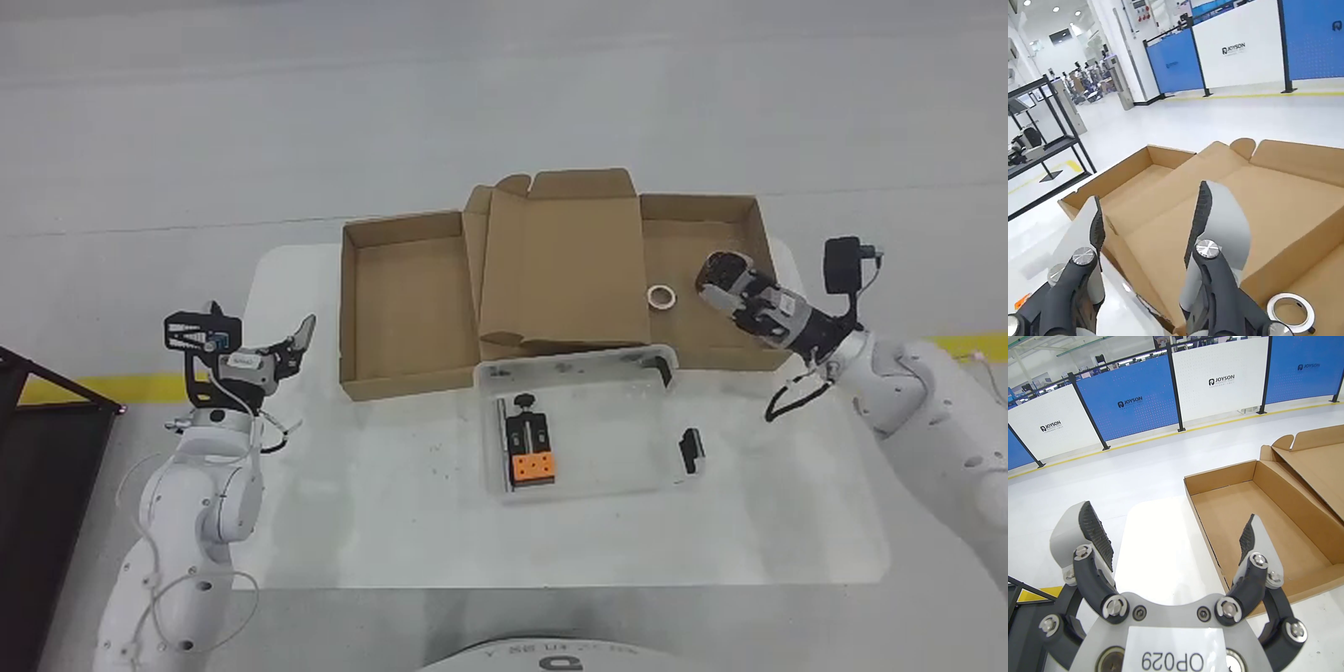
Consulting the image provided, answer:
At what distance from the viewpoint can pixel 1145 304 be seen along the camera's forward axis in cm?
22.7

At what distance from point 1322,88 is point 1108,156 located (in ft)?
8.321

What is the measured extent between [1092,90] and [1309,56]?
4.336 meters

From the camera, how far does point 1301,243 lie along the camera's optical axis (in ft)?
0.953

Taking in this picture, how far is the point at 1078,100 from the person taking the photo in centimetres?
532.8

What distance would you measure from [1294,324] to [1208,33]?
12.056 ft

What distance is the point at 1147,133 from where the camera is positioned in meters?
3.150

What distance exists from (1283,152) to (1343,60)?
2.646 metres

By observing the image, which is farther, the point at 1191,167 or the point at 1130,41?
the point at 1130,41

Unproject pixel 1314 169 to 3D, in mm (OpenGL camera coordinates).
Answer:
(214, -6, -379)

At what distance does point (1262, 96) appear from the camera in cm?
299.7

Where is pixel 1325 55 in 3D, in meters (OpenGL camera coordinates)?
(1.491, 1.118, -2.521)

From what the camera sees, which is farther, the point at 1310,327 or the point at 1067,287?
the point at 1310,327

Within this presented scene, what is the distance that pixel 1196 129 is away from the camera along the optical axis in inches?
108.01

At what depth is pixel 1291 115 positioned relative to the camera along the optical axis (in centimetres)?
234.2

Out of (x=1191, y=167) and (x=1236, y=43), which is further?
(x=1236, y=43)

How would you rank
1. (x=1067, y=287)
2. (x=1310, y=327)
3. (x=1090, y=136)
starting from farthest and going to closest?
(x=1090, y=136) → (x=1310, y=327) → (x=1067, y=287)

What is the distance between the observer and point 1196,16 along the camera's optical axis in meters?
3.453

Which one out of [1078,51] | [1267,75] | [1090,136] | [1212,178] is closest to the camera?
[1212,178]

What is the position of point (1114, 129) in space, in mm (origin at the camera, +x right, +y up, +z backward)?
(-1047, 597, -3843)

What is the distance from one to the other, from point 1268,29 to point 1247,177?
2950 mm

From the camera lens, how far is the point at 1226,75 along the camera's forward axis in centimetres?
344.9

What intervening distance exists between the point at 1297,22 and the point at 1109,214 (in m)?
2.981
